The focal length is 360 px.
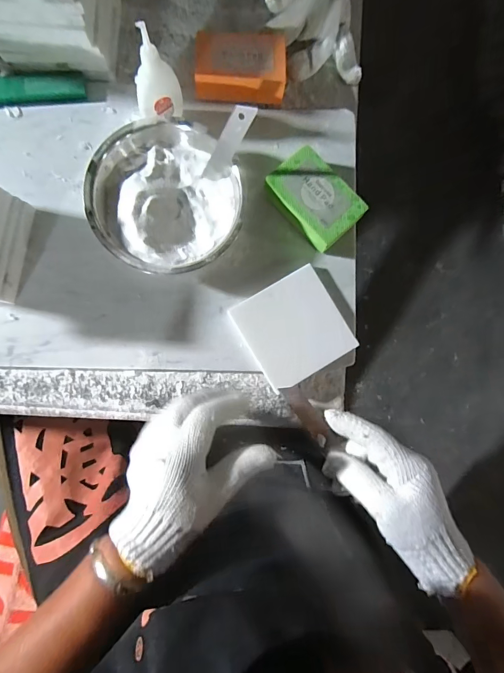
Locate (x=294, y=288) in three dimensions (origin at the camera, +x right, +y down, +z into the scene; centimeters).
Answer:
(4.4, -5.0, 37.0)

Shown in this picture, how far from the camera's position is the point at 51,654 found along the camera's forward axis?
243mm

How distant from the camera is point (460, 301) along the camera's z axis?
1.298m

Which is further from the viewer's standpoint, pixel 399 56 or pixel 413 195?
pixel 399 56

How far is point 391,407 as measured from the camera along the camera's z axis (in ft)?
3.956

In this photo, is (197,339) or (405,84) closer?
(197,339)

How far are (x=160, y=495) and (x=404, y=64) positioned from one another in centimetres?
175.0

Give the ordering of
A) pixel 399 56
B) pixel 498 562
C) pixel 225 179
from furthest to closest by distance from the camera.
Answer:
1. pixel 399 56
2. pixel 498 562
3. pixel 225 179

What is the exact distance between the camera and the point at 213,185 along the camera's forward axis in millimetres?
363

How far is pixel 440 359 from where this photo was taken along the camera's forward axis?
1276 mm

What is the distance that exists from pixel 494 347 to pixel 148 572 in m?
1.416

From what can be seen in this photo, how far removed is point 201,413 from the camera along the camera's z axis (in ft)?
0.947

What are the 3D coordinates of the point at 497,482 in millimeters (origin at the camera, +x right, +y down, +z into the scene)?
(850, 503, 1233)

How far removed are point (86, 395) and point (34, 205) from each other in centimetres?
20.3

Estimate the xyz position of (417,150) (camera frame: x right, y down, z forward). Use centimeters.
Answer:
(56.6, -63.8, 122.7)

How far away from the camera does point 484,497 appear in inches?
47.57

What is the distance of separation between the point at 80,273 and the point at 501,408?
144.5 cm

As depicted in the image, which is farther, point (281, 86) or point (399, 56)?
point (399, 56)

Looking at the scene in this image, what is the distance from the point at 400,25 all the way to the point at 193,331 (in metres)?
1.690

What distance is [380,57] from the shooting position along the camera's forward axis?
1.454m

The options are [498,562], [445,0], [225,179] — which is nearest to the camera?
[225,179]

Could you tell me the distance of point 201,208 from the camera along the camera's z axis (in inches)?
14.33

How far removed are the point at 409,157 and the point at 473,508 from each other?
1.200 metres
